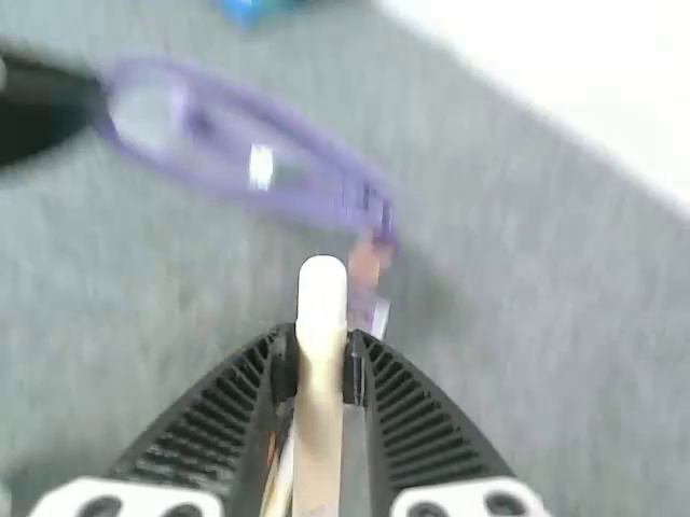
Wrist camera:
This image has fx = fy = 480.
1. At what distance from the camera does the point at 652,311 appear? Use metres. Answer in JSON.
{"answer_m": 0.374}
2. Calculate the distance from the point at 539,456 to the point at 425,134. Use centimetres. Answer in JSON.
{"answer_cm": 28.5}
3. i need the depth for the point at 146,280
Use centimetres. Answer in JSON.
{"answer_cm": 33.7}
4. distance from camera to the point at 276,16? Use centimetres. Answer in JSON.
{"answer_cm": 51.4}
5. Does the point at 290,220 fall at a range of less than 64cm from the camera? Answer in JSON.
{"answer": true}
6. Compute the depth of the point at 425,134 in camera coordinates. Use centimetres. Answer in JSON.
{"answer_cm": 45.1}
